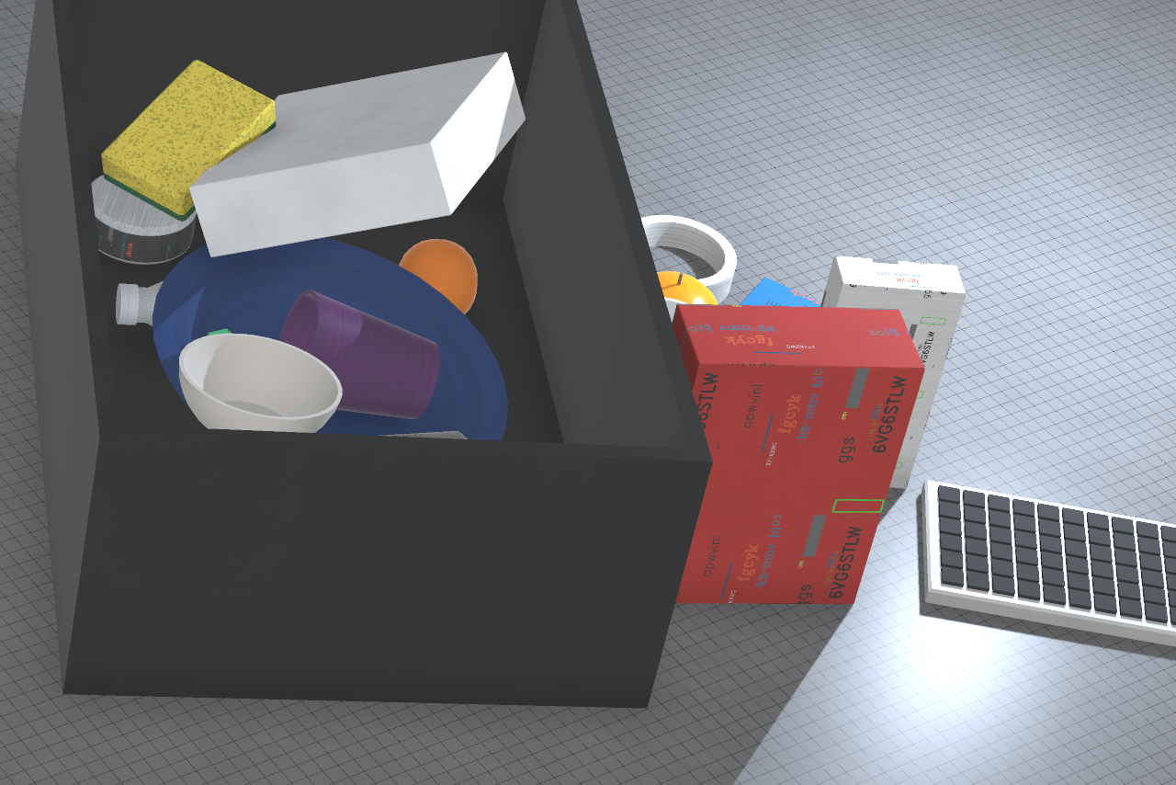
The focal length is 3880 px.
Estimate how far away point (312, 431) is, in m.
2.588
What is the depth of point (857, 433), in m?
2.689
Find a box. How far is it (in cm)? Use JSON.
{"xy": [793, 446], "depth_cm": 268.4}
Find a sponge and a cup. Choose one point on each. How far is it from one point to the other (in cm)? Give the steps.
Sponge: pixel (186, 137), depth ≈ 280.5 cm
Cup: pixel (366, 356), depth ≈ 269.3 cm
Offset across the image ≈ 20.9 cm
Depth offset = 280.5 - 269.3 = 11.2 cm
Straight-line distance = sqrt(offset across the image^2 + depth offset^2) = sqrt(20.9^2 + 11.2^2) = 23.7 cm
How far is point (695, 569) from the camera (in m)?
2.740
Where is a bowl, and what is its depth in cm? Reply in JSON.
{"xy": [256, 384], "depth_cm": 265.1}
